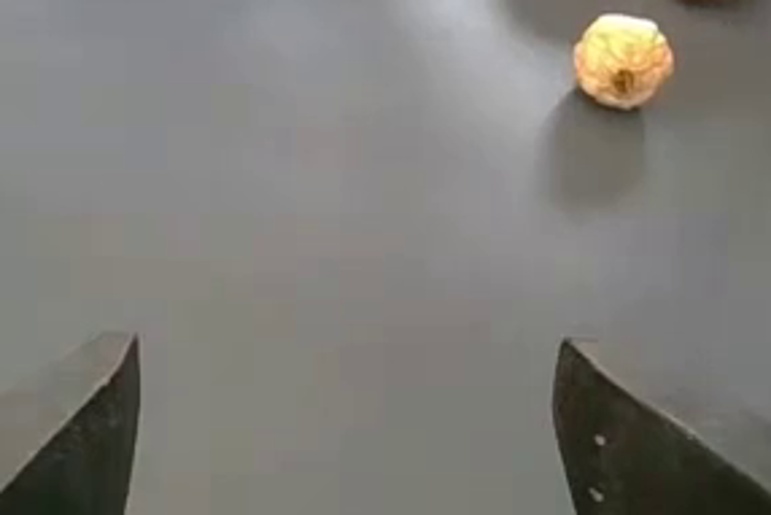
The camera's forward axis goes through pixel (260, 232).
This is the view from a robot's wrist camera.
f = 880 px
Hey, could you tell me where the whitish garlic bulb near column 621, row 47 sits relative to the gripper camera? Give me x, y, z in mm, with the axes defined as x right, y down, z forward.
(150, -78, 363)
